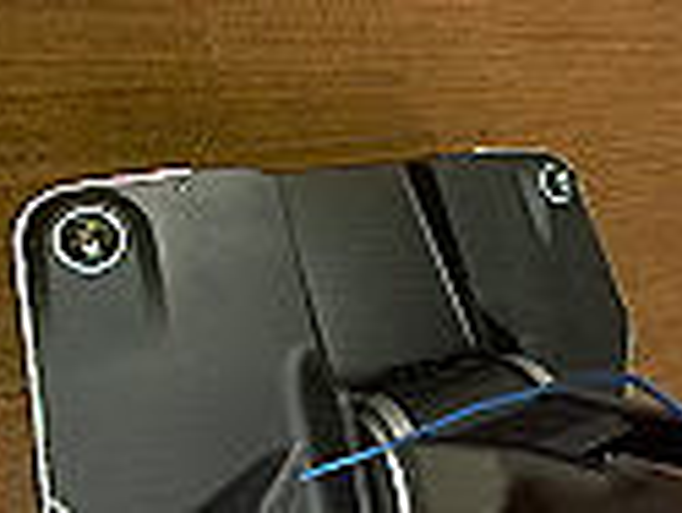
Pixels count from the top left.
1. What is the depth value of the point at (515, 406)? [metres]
0.413 metres.
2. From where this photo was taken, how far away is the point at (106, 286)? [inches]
16.9 inches.
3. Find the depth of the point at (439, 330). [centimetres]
54.4 centimetres.
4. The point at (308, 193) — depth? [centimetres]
56.4 centimetres.
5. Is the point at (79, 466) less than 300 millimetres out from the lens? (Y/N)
N.
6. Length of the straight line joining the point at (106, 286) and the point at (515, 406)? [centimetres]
36.1 centimetres.
